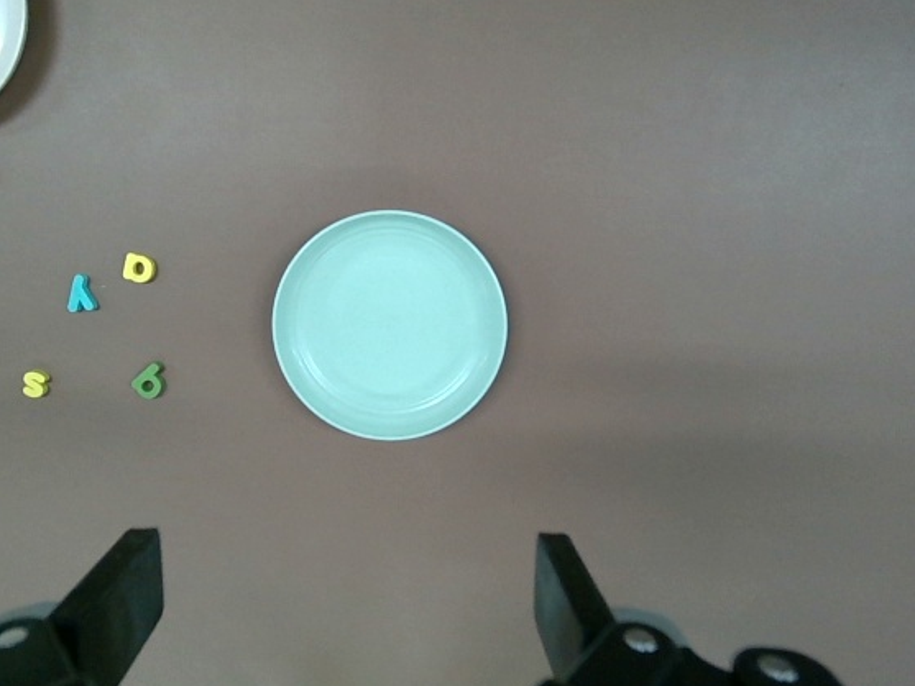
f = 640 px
Hey, how wide's the green plate, in metres? Reply in plain English. Answer: The width across the green plate works out to 0.201 m.
camera to the green plate distance pls
(Unit: metres) Reply in plain English. Answer: Relative to the camera, the green plate sits at a depth of 0.559 m.
